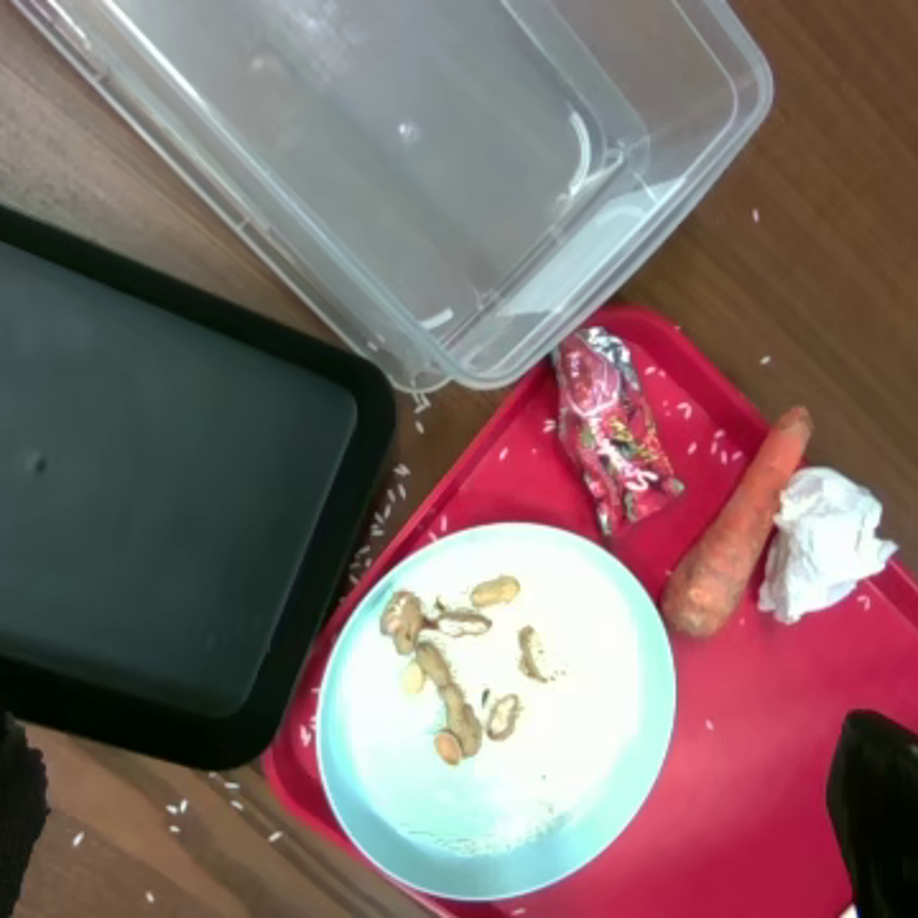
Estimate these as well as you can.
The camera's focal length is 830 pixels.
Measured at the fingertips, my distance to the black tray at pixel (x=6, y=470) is 314 millimeters.
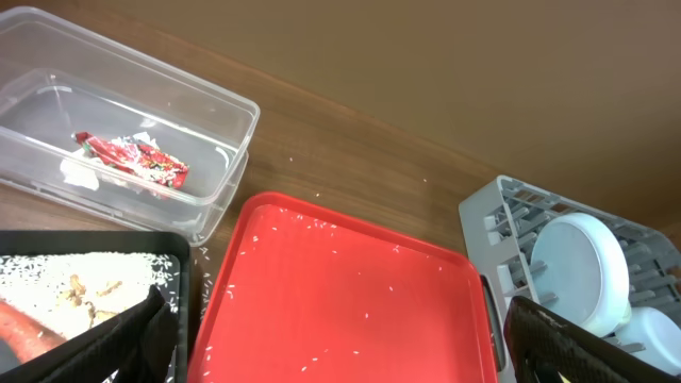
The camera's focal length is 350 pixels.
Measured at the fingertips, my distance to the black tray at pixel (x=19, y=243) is 411 millimeters.
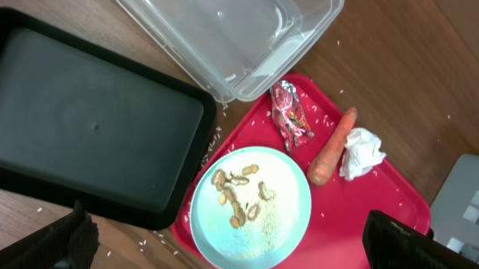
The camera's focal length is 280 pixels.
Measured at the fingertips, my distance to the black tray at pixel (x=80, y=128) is 315 millimeters.
